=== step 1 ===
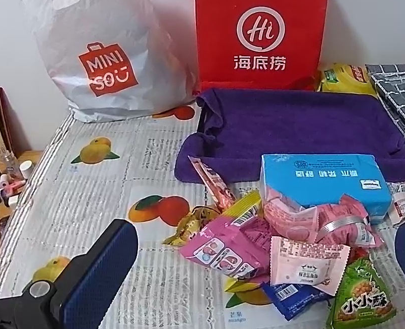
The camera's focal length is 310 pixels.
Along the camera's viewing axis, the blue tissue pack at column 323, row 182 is 341 millimeters out.
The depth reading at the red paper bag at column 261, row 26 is 488 millimeters.
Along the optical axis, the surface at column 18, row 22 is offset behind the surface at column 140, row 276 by 263 millimeters.
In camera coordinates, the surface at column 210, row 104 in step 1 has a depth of 542 millimeters.
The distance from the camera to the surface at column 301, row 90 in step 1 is 558 millimeters.
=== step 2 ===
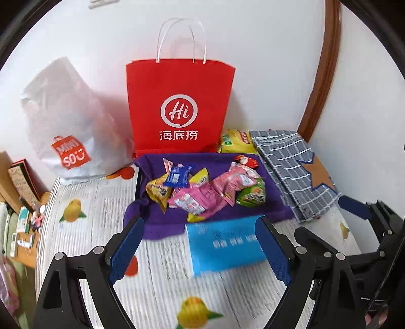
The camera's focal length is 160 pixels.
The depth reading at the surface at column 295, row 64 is 384 millimeters.
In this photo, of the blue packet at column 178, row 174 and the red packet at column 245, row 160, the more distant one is the red packet.
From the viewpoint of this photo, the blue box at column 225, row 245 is 225 millimeters away.
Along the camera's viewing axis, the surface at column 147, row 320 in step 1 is 292 millimeters out.
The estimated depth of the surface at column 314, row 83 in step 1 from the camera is 556 millimeters.
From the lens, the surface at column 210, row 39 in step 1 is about 516 millimeters away.
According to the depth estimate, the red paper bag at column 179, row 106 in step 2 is 319 millimeters from the camera.
